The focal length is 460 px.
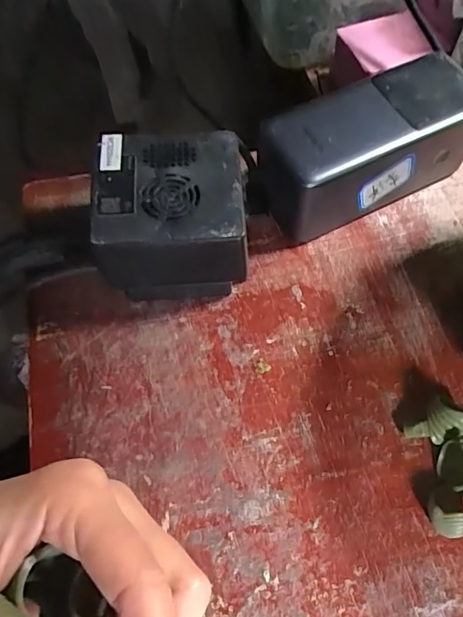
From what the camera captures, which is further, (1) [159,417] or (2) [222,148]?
(2) [222,148]

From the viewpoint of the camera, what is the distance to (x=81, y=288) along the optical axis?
27.6 centimetres

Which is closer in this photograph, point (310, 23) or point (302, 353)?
point (302, 353)

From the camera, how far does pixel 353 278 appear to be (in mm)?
278

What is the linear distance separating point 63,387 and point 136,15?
2.918 ft

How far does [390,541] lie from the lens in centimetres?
20.1

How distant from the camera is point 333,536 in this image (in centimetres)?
20.3

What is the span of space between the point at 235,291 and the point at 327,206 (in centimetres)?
7.1

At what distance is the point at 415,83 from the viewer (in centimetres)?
28.7

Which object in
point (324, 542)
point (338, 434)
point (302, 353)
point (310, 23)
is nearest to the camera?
point (324, 542)

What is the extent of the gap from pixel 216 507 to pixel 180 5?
68.2 centimetres

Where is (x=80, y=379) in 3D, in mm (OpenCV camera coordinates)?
(-80, 39, 252)

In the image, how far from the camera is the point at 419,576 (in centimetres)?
19.2

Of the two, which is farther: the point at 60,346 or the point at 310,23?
the point at 310,23

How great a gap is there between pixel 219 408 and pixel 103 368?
0.220 feet

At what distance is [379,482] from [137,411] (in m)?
0.13

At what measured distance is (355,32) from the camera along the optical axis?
372 mm

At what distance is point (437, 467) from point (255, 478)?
0.09 meters

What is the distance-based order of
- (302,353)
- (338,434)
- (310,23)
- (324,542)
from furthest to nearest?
1. (310,23)
2. (302,353)
3. (338,434)
4. (324,542)

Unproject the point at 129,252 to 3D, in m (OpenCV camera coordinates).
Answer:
(-0.050, -0.025, 0.240)

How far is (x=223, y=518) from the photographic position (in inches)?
8.28

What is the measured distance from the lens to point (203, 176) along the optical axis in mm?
256

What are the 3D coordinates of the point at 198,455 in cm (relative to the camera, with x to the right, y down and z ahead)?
(-1.7, 7.5, 22.7)
